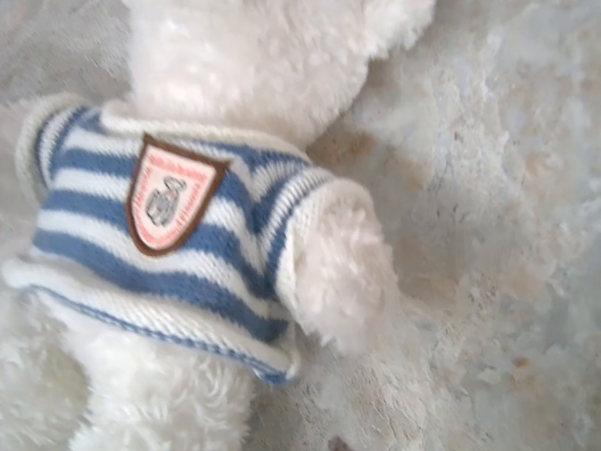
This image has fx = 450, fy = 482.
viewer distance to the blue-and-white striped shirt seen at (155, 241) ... 15 cm
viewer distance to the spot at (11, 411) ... 16 cm
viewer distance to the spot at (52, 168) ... 19 cm
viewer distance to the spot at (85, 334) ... 15 cm
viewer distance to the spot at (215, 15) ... 17 cm
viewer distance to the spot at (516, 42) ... 22 cm
